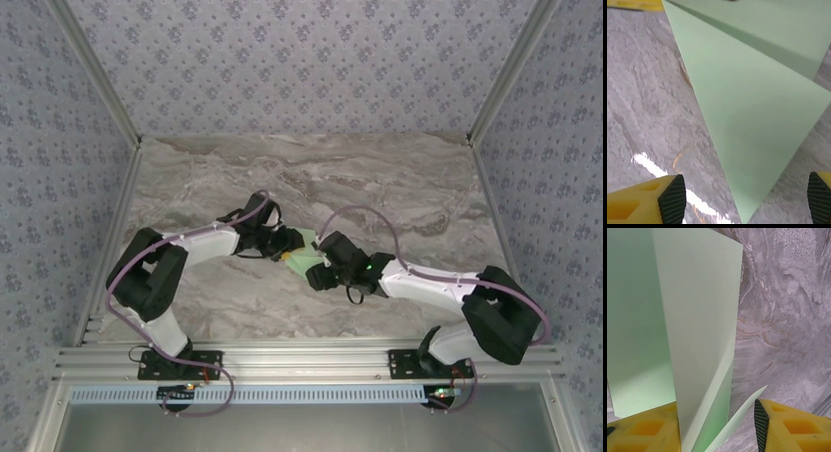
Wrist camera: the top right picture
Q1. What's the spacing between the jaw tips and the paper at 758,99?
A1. 5.9 cm

